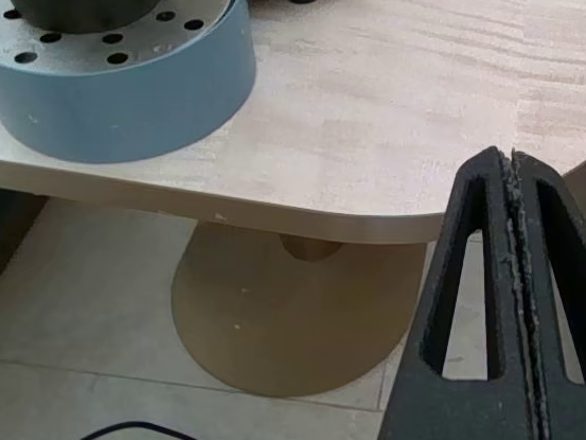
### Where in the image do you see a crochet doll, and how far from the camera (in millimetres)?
not in this picture

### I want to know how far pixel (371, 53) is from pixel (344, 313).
728 mm

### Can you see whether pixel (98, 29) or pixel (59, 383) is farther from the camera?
pixel (59, 383)

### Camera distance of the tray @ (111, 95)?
283 mm

